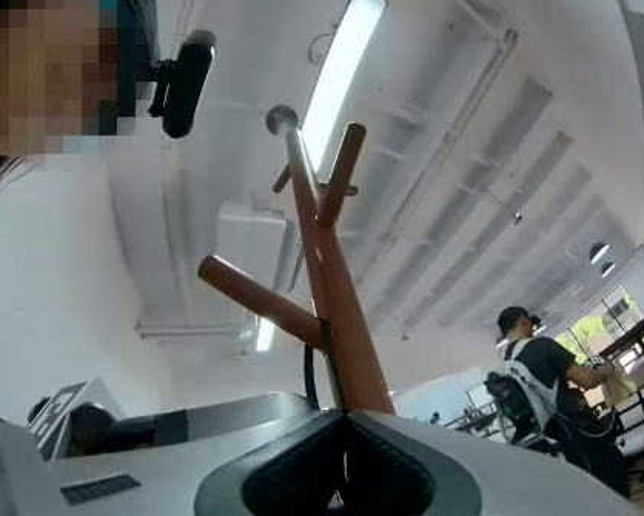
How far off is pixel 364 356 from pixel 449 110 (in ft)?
8.61

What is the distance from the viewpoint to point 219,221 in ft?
5.45

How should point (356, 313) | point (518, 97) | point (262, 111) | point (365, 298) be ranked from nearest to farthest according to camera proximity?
point (356, 313) → point (262, 111) → point (518, 97) → point (365, 298)

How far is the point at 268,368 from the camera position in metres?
3.73

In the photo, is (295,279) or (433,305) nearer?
(295,279)

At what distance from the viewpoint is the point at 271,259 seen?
2004mm

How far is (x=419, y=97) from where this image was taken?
1.89 metres

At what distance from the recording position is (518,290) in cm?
429.6

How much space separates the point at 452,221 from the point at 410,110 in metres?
1.80

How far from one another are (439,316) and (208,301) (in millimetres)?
4561

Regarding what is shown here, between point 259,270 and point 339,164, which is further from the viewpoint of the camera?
point 259,270

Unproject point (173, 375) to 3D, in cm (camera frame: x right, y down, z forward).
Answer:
(-251.4, 182.3, 328.4)

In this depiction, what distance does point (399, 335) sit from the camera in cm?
453.2

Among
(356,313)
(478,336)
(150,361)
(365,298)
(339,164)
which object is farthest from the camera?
(478,336)

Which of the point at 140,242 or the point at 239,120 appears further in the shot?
the point at 140,242

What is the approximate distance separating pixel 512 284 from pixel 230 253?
5543 mm

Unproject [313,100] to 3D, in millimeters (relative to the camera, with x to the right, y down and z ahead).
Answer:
(-73, -967, 1336)

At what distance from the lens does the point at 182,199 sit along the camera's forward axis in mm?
1952

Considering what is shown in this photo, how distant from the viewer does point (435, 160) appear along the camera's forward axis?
225.3cm

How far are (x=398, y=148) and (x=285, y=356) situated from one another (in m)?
3.64

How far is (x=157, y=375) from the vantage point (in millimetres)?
2672

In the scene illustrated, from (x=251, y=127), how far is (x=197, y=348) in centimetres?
356.9

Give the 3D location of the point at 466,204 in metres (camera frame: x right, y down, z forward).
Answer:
(2.006, -0.824, 2.927)
